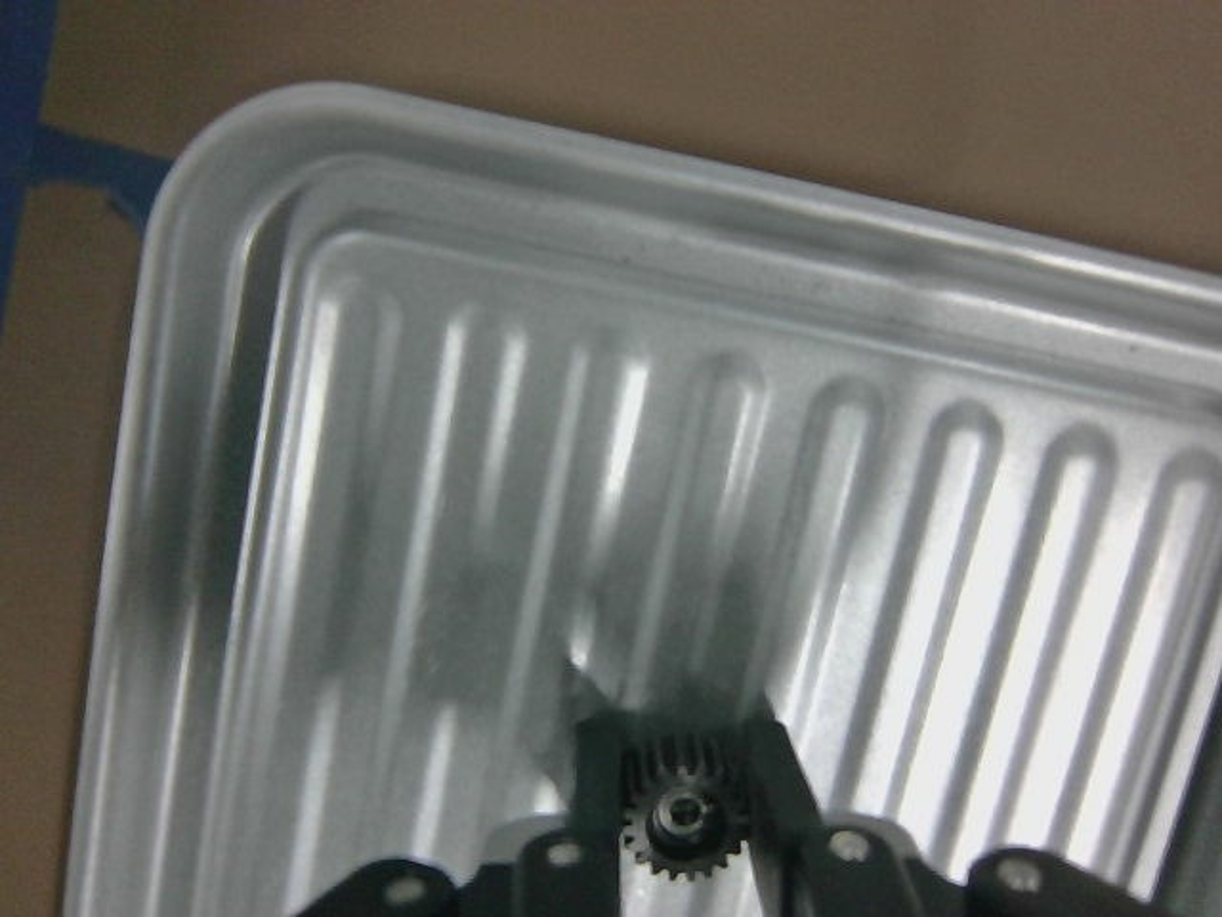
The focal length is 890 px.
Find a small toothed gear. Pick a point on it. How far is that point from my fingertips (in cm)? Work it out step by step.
Where the fingertips would meet: at (680, 778), depth ~ 16.0 cm
Small toothed gear: at (684, 797), depth ~ 14.2 cm
Ahead = object depth - fingertip depth = 14.2 - 16.0 = -1.8 cm
Right of the fingertips ~ -0.1 cm
Down from the fingertips ~ -0.3 cm
Straight-line distance = sqrt(ahead**2 + right**2 + down**2) = sqrt((-1.8)**2 + (-0.1)**2 + (-0.3)**2) = 1.8 cm
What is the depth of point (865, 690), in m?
0.156
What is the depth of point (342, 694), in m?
0.153
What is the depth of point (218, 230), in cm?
13.6
